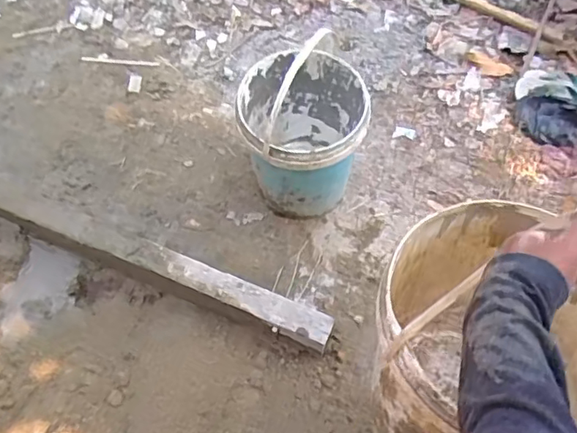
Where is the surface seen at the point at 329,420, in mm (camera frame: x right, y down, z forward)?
(93, 464, 1245)

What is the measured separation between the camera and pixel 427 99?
1.689 meters

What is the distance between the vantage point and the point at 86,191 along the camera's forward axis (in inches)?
60.07

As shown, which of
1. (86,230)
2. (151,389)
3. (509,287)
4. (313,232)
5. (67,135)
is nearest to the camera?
(509,287)

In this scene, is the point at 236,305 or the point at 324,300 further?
the point at 324,300

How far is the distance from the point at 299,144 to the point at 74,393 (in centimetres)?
88.9

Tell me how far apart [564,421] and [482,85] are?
1526 mm

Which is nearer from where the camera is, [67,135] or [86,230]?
[86,230]

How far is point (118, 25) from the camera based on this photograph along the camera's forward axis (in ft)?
6.110

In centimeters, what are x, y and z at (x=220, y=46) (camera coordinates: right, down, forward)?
(-22.4, -56.4, 181.1)

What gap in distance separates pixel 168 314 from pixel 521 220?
92.3 cm

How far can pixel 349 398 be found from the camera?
4.192 ft

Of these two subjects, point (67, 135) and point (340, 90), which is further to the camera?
point (67, 135)

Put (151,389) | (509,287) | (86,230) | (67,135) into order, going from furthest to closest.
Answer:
(67,135) > (86,230) > (151,389) > (509,287)

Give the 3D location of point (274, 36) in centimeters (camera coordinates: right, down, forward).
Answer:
(-4.8, -59.8, 182.0)

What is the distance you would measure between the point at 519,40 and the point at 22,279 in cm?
166.5

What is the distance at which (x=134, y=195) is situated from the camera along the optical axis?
5.032ft

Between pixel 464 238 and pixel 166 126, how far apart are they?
44.04 inches

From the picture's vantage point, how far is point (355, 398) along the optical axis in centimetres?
128.0

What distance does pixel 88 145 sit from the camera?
1.612 m

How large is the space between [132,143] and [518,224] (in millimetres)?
1191

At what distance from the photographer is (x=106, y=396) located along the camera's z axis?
125.3 centimetres

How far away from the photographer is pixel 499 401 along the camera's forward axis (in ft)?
1.197
